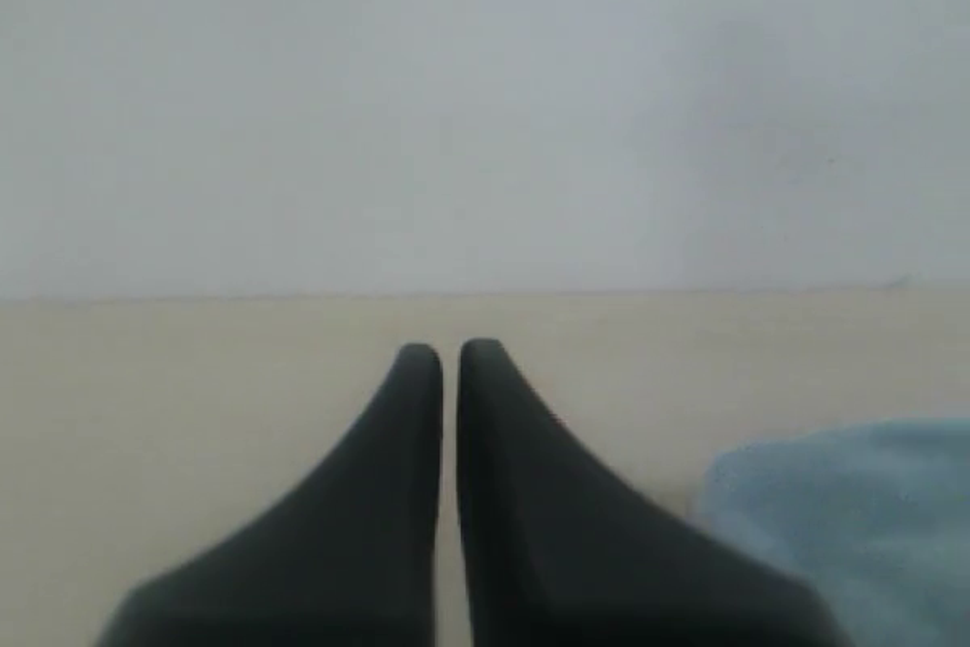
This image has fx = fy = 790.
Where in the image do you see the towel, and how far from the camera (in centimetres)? x=857, y=518, 39.7 centimetres
